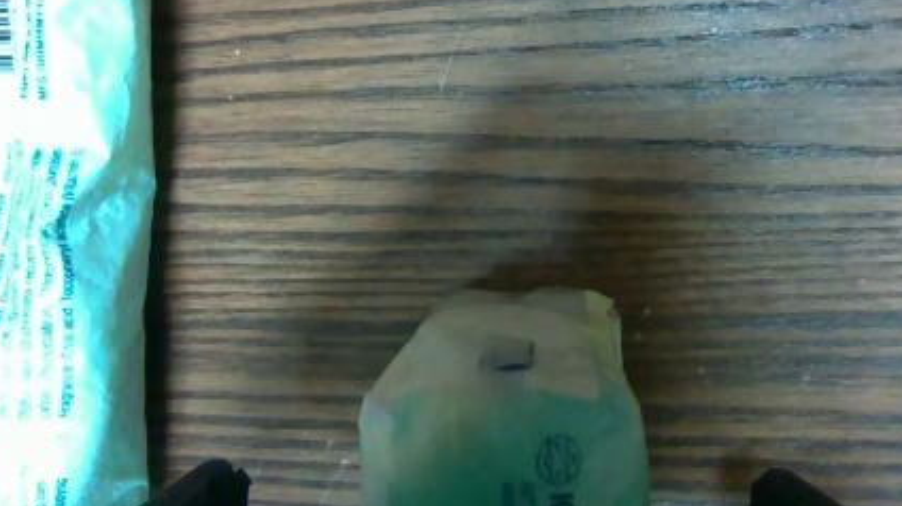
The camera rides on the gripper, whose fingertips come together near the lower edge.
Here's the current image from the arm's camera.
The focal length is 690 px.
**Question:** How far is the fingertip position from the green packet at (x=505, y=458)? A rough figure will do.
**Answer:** That's about 4 cm.

